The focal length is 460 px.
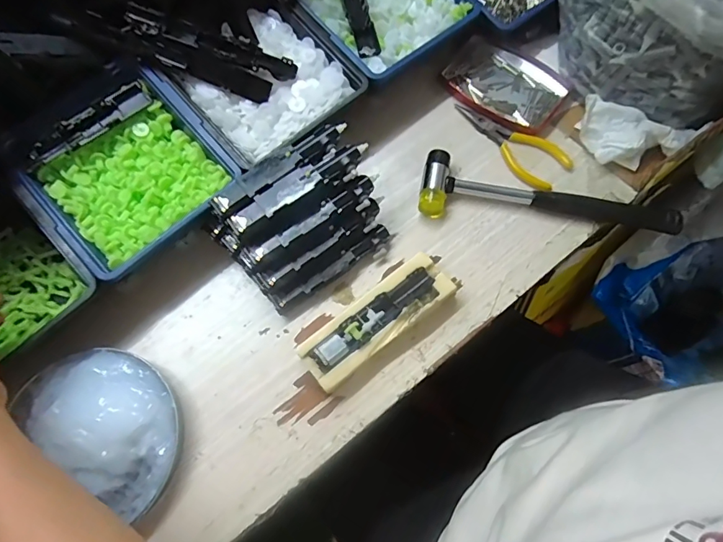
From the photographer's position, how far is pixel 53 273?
0.419m

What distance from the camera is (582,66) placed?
445mm

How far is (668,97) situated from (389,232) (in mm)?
279

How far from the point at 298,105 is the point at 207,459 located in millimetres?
316

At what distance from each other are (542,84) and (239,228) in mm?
353

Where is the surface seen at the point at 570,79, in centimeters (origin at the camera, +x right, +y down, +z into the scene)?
(21.0, -19.2, 46.7)

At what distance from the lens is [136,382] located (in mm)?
370

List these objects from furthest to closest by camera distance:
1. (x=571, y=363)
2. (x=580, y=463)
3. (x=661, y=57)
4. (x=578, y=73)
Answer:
1. (x=571, y=363)
2. (x=578, y=73)
3. (x=661, y=57)
4. (x=580, y=463)

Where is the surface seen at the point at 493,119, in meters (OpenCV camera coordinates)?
(0.133, -0.152, 0.468)

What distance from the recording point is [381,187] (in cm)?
45.2

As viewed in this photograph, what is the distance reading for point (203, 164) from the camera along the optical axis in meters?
0.413

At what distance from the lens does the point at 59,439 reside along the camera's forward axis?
343mm

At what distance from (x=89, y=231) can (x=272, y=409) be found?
214 millimetres

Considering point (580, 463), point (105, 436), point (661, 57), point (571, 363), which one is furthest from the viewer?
point (571, 363)

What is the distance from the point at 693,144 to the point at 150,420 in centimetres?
52.1

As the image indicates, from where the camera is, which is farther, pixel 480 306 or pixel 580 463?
pixel 480 306

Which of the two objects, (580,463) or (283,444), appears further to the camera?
(283,444)

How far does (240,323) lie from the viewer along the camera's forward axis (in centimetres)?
40.9

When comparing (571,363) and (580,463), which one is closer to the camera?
(580,463)

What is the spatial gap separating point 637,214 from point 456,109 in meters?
0.201

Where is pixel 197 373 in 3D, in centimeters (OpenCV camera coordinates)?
(-13.8, 8.7, 39.1)

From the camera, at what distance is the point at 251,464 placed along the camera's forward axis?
0.368 metres

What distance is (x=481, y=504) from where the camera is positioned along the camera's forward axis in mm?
401
